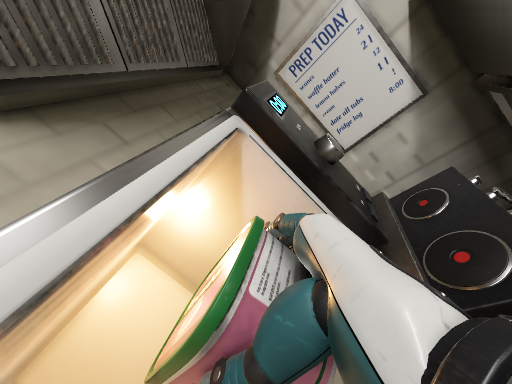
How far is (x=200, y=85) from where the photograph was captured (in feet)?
3.616

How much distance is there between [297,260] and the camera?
18.2cm

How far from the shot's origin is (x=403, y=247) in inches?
11.55

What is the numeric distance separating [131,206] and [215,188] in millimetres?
196

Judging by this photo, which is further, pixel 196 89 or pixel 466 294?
pixel 196 89

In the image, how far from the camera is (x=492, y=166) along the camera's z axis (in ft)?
4.466

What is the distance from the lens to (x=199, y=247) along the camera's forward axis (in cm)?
37.8

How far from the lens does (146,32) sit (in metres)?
0.749

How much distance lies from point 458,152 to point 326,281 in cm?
180.5

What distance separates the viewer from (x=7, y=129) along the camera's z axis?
42.4 cm

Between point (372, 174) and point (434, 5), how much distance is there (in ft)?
3.058

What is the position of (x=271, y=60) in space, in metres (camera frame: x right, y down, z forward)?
(0.097, -0.823, 1.365)

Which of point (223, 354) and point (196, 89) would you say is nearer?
point (223, 354)

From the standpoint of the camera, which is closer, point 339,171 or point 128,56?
point 339,171

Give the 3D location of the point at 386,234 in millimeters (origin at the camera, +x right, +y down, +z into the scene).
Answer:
(182, 59, 304)

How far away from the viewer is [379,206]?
1.266ft

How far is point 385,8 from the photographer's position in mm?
1121

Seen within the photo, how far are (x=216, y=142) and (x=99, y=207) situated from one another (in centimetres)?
11.4

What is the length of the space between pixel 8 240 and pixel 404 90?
1.637 meters

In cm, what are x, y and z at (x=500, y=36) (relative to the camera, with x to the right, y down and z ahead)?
(93.4, -59.4, 83.3)

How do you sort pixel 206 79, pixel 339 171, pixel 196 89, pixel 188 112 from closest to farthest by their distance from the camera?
1. pixel 339 171
2. pixel 188 112
3. pixel 196 89
4. pixel 206 79

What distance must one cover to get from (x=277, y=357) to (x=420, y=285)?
2.42 inches

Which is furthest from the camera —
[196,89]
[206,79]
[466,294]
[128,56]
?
[206,79]
